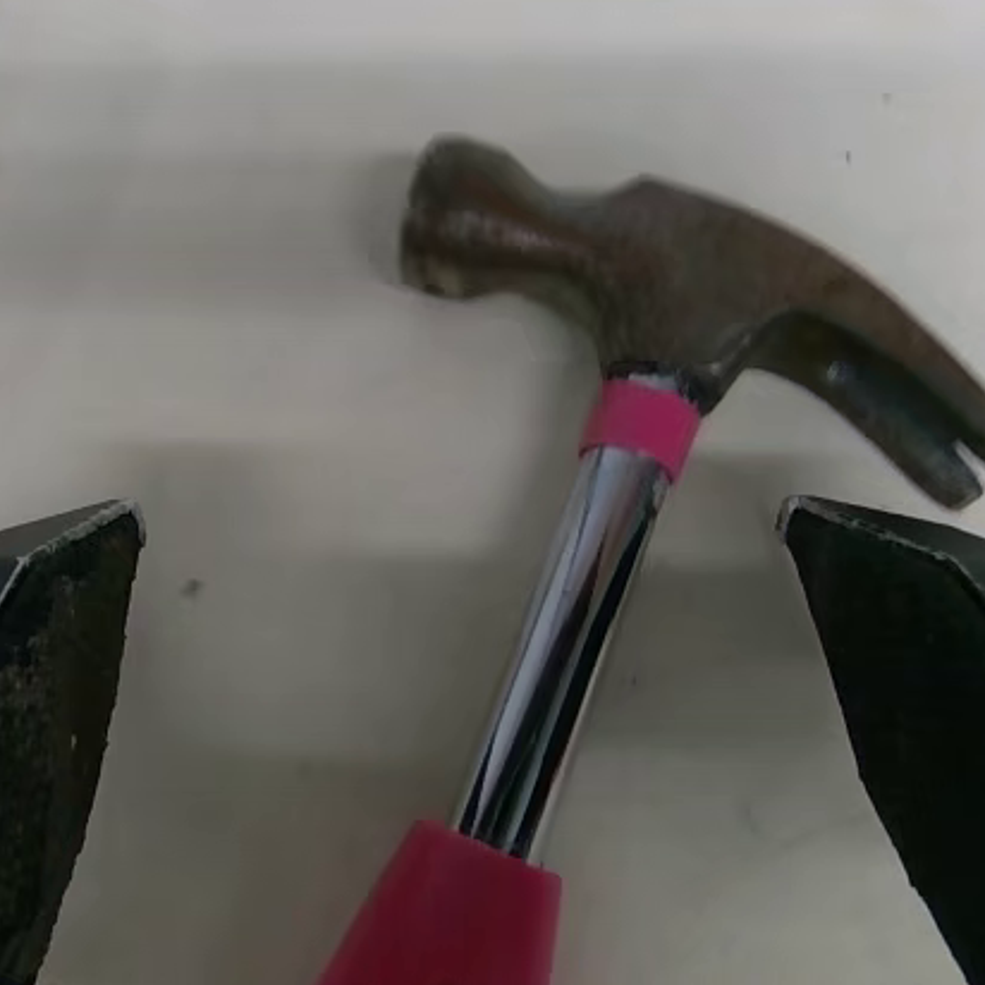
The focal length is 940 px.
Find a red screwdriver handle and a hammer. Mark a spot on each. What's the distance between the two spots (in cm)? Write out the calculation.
Red screwdriver handle: pixel (441, 967), depth ≈ 8.1 cm
Hammer: pixel (694, 290), depth ≈ 11.2 cm
Offset in the image plane ≈ 7.3 cm
Depth offset = 11.2 − 8.1 = 3.1 cm
Distance = √(offset in the image plane² + depth offset²) = √(7.3² + 3.1²) = 7.9 cm
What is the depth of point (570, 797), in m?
0.101
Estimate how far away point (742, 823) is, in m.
0.098
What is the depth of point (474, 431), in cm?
11.9
